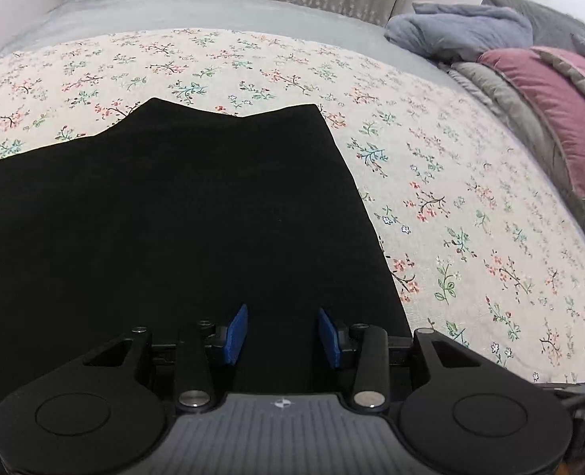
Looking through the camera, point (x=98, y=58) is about 291 mm away.
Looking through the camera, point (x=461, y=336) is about 169 mm away.
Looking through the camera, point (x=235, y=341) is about 100 mm away.
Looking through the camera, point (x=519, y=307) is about 195 mm away.
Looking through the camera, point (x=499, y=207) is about 278 mm away.
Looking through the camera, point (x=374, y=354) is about 77 mm away.
